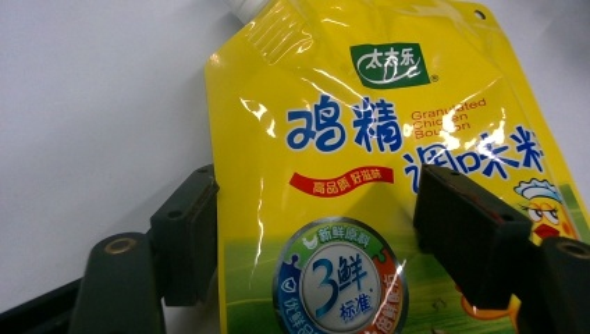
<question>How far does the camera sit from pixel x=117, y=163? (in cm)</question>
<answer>about 10.1 cm</answer>
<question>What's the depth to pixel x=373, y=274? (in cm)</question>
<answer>about 9.5 cm</answer>
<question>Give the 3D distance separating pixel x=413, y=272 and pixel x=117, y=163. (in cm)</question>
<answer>about 10.4 cm</answer>
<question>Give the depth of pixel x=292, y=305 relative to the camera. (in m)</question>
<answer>about 0.087 m</answer>
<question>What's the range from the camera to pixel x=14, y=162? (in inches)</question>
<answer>about 3.7 in</answer>
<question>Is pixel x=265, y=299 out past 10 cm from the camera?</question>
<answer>no</answer>
